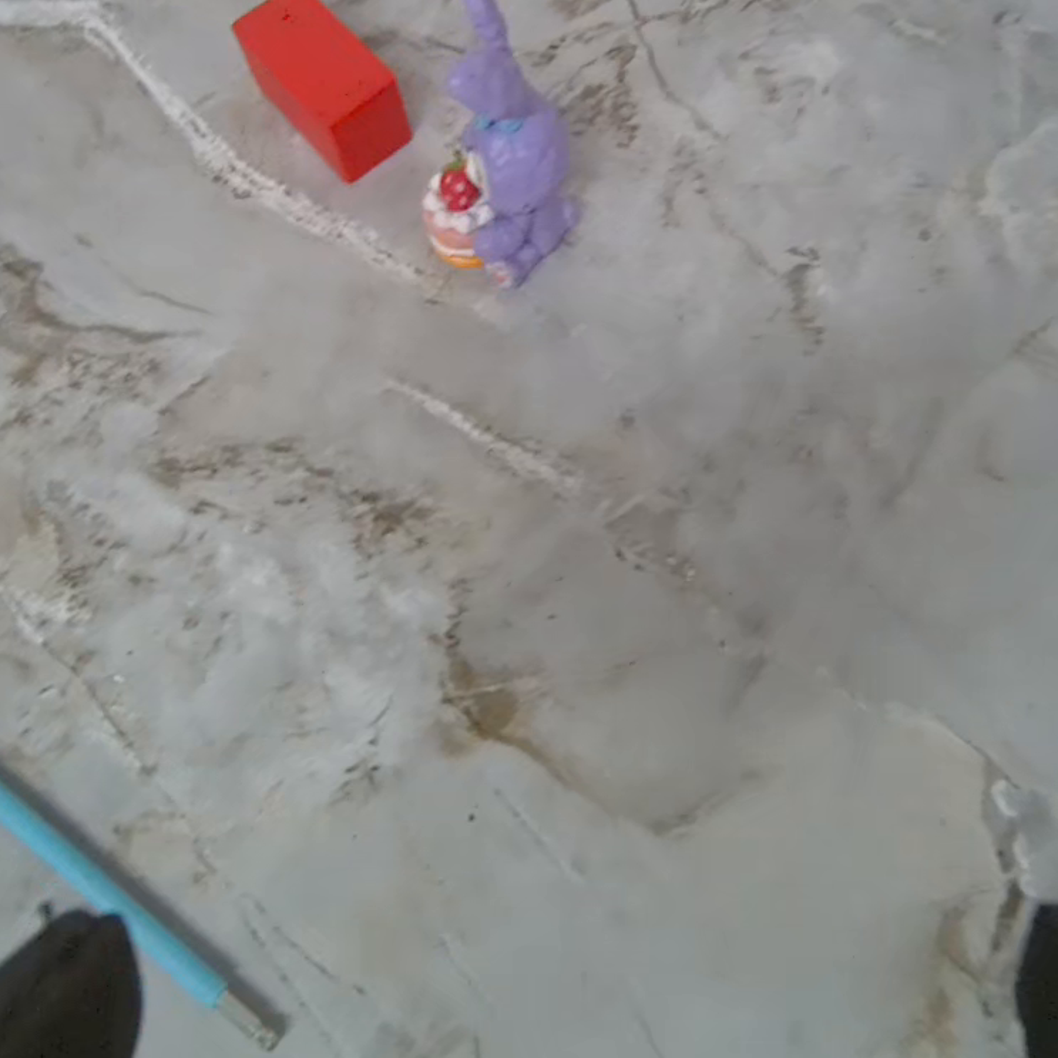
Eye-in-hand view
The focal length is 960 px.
1. How long is the small red block at (323, 74) please? Answer in cm. A rough figure will do.
6
2. Give me the width of the small red block at (323, 74), please. Answer in cm. A rough figure will do.
3
